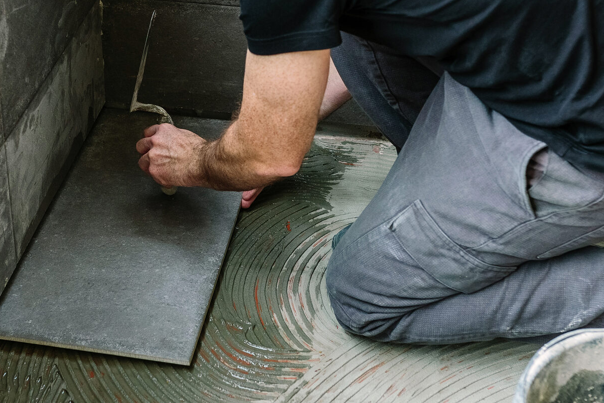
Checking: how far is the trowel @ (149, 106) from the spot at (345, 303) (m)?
0.632 metres
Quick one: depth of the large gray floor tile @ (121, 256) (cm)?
151.8 centimetres
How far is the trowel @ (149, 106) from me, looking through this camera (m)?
1.850 metres
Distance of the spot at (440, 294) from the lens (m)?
1.341 metres
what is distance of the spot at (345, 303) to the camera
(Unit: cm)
141.0 centimetres
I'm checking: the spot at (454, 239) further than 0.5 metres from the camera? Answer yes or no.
yes
